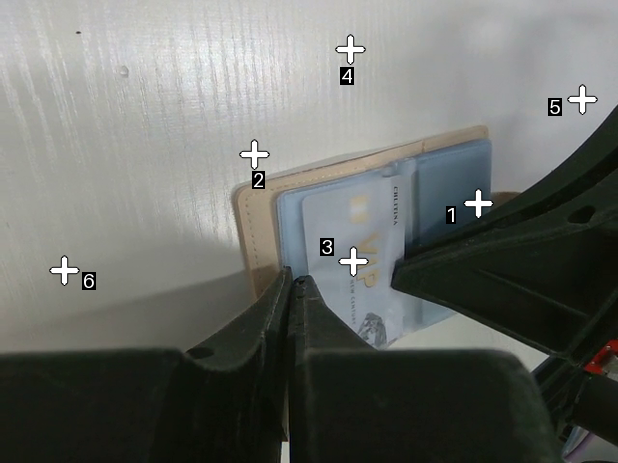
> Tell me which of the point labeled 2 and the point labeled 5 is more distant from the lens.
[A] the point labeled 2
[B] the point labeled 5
[B]
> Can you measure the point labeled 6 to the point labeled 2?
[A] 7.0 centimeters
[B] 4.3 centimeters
[A]
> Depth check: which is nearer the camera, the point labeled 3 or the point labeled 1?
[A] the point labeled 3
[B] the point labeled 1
[A]
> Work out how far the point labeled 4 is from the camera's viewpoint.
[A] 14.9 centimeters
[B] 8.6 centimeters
[A]
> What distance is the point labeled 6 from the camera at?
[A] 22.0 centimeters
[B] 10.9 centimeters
[B]
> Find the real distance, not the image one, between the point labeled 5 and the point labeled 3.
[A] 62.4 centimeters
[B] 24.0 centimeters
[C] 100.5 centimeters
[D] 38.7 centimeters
[B]
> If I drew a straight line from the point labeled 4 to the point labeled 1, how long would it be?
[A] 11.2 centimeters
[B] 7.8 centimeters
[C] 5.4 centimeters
[A]
